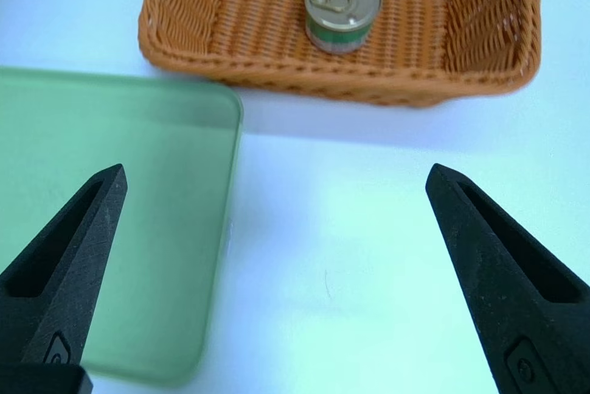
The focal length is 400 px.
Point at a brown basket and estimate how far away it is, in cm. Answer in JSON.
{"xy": [452, 47], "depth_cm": 35.5}
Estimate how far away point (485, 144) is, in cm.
34.5
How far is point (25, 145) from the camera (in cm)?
38.6
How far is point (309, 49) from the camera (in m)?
0.379
